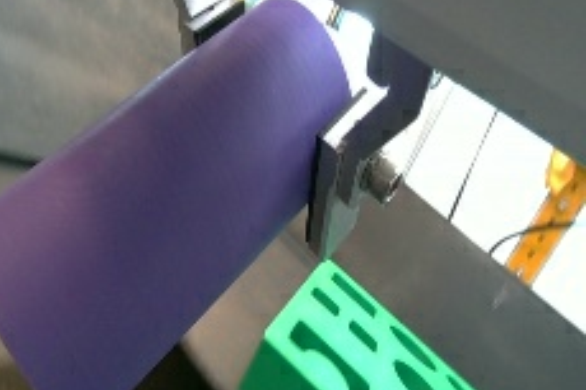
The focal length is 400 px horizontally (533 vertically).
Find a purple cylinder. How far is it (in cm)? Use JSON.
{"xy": [100, 258], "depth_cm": 9.0}
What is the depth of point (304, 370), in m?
0.246
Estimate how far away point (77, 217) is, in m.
0.091
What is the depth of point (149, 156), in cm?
9.8
